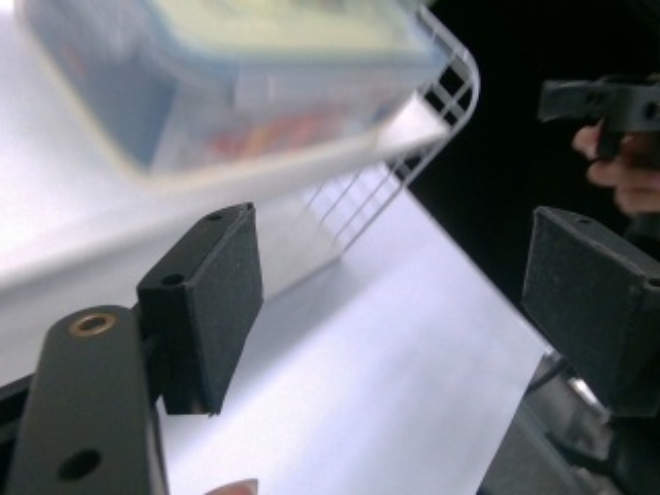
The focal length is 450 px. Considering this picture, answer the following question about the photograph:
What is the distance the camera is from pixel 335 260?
51.5 centimetres

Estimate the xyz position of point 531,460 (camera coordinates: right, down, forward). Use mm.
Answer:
(635, 675, 1360)

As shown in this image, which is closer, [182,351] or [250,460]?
[182,351]

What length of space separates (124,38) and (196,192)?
0.07 metres

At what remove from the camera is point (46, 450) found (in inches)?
1.98

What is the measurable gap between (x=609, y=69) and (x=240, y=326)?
114.9 cm

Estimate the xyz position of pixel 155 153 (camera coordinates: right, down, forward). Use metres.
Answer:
(-0.064, -0.035, 0.172)

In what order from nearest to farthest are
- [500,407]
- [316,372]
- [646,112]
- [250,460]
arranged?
[646,112]
[250,460]
[316,372]
[500,407]

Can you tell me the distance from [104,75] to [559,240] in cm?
16.2

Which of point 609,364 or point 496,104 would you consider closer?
point 609,364

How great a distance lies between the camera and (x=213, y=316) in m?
0.08

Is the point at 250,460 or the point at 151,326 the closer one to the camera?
the point at 151,326

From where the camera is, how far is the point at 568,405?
5.394 ft

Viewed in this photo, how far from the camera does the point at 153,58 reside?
14.4 cm

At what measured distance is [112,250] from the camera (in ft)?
0.55

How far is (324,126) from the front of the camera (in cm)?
23.5

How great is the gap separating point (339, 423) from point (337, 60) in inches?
12.42

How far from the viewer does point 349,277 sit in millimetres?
514

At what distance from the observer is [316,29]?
0.628ft

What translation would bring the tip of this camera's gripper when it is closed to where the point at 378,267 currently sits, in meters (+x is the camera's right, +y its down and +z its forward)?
(0.047, 0.029, 0.441)

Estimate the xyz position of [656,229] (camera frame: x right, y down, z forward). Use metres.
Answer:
(0.240, -0.013, 0.309)

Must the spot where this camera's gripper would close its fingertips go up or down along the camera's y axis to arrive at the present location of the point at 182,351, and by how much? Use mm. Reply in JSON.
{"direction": "down", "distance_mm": 22}

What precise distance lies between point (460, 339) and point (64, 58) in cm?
48.7

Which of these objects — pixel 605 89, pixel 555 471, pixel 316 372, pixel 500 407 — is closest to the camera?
pixel 605 89

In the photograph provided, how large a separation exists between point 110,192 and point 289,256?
0.30 metres

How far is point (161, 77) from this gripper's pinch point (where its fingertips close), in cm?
9.2

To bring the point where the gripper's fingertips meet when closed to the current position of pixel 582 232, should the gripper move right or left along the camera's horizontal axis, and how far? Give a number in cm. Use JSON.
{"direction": "right", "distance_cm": 3.7}
